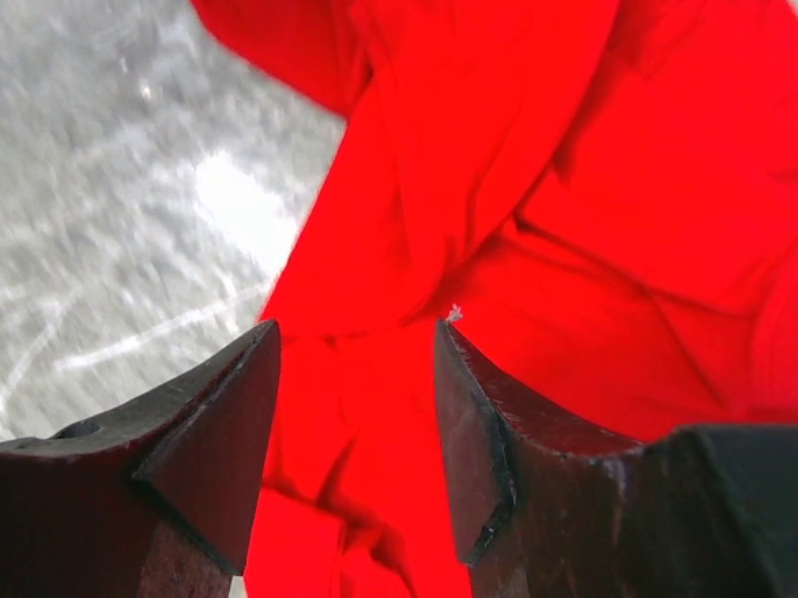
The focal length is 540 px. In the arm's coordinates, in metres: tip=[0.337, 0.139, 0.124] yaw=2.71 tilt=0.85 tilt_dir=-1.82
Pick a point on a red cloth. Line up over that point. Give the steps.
Red cloth: pixel (567, 165)
Where the gripper would land: (409, 298)
Offset right in the picture ≈ 0.067 m
Offset up in the picture ≈ 0.057 m
Picture right, in the arm's axes = (cos(yaw), sin(yaw)) = (cos(2.71), sin(2.71)) = (-0.908, 0.418)
Picture up, in the arm's axes = (-sin(yaw), cos(yaw)) = (-0.418, -0.908)
Move = offset right × picture right + offset up × picture up = 0.067 × (-0.908, 0.418) + 0.057 × (-0.418, -0.908) = (-0.085, -0.024) m
New position = tip + move = (0.337, 0.139) + (-0.085, -0.024) = (0.252, 0.115) m
Length of the move = √((-0.085)² + (-0.024)²) = 0.088 m
Lined up already (within 0.02 m)? 0.088 ≥ 0.02, so no
